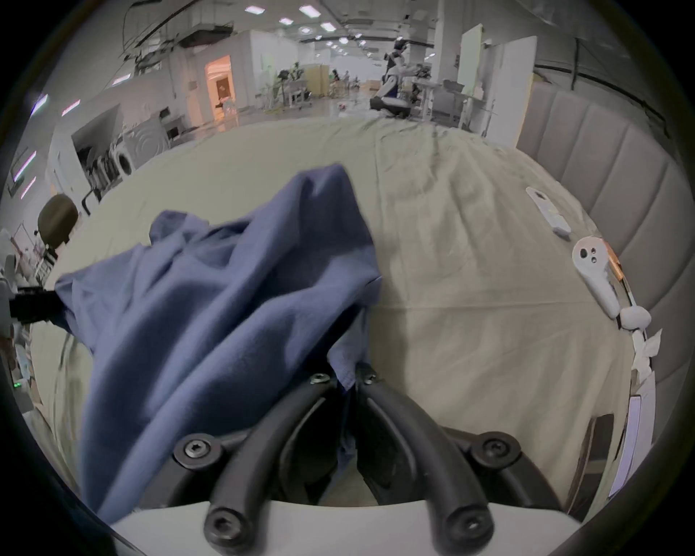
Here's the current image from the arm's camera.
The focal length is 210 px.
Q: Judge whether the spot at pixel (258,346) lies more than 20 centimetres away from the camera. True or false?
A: false
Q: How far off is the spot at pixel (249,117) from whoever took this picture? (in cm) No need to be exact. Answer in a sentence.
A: The spot at pixel (249,117) lies at roughly 361 centimetres from the camera.
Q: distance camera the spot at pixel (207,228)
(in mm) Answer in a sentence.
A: Seen from the camera, the spot at pixel (207,228) lies at a depth of 204 millimetres.
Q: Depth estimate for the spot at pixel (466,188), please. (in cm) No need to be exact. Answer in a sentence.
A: The spot at pixel (466,188) is at a depth of 28 centimetres.
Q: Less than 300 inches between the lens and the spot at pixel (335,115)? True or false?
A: true
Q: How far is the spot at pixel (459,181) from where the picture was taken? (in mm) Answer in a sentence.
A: The distance from the camera to the spot at pixel (459,181) is 292 millimetres.
